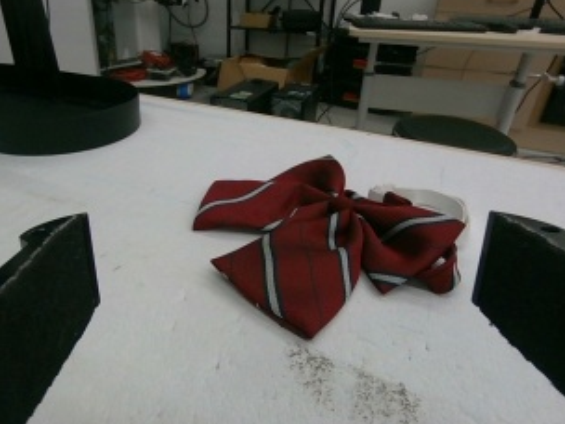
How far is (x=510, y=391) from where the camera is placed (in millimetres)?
159

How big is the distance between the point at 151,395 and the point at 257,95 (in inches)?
65.00

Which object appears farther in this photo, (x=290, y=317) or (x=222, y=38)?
(x=222, y=38)

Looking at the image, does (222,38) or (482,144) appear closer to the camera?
(482,144)

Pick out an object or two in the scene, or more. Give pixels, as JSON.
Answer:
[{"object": "bow tie", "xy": [331, 242]}]

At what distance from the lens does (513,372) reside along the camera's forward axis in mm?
168

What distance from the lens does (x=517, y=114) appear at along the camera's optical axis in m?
2.281

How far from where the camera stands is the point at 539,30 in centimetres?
147.1

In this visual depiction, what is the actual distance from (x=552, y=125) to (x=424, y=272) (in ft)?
8.130

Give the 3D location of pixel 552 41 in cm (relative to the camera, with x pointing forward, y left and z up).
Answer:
(126.9, -78.9, 50.0)

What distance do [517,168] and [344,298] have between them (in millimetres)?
243

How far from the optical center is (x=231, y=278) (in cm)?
19.1

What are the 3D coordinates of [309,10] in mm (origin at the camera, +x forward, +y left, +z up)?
(2841, -181, 1405)

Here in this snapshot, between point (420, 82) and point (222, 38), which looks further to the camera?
point (222, 38)

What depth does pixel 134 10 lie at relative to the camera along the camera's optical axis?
107.37 inches

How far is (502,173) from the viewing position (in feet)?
1.116

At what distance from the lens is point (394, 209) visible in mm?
230

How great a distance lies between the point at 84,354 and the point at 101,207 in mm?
120
